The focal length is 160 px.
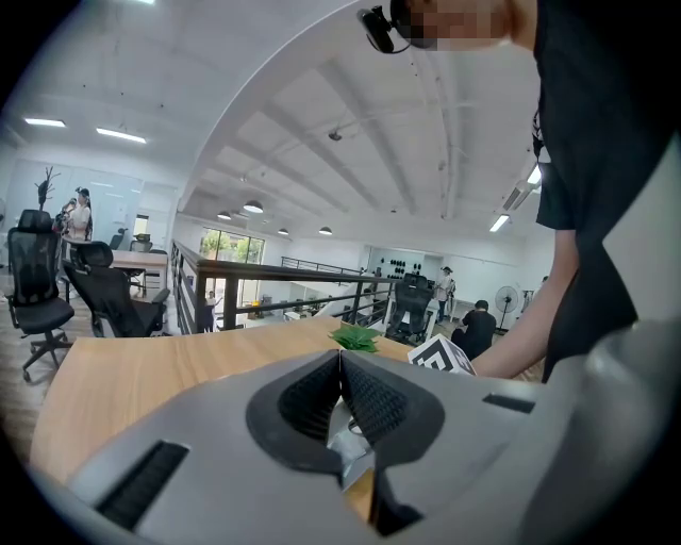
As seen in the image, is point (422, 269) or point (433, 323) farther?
point (422, 269)

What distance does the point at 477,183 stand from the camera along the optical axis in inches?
112.53

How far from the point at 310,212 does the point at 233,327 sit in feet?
21.85

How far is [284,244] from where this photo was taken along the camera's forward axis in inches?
278.78

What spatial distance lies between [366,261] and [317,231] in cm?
260.1

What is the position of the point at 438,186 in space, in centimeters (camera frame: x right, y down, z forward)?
(269.4, -234.7, 370.2)

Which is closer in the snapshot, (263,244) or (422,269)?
(422,269)

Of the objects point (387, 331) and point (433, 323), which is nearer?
point (433, 323)

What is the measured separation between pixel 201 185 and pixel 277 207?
3277 millimetres

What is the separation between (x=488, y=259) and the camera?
4.36m

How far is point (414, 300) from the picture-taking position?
6.847 feet

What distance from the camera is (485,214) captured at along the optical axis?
394.8cm

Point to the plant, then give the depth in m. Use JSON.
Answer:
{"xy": [353, 337], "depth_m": 0.499}

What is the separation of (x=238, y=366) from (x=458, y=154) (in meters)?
3.85

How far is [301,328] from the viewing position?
78.4cm

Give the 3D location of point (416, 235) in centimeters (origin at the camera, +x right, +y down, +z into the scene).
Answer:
(286.4, -138.0, 565.3)

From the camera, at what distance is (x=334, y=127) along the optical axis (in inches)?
102.70

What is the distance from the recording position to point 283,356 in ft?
1.68
